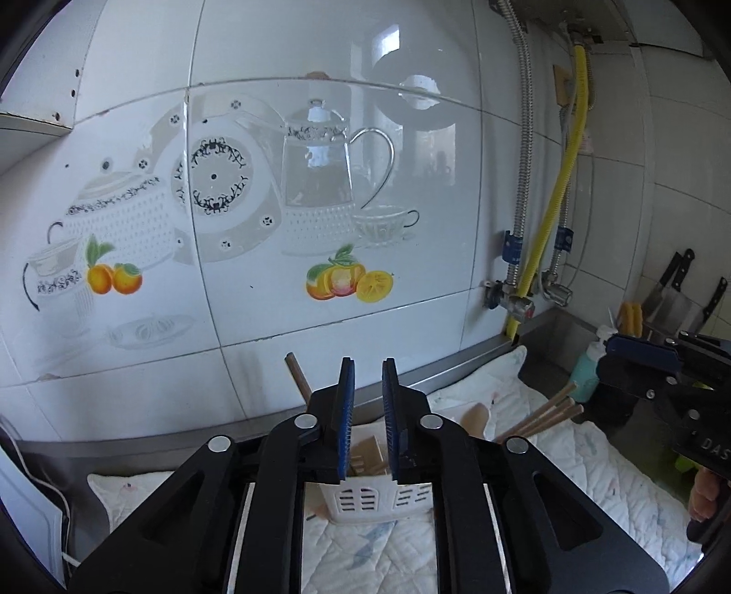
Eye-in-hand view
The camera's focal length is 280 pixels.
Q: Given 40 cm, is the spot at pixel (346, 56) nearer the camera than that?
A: yes
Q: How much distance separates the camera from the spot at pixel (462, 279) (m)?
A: 0.371 m
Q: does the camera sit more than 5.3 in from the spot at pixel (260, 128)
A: yes
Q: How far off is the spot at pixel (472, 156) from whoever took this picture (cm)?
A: 30.3 cm
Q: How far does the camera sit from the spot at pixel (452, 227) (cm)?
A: 33.0 cm
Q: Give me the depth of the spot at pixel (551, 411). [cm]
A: 20.9 cm
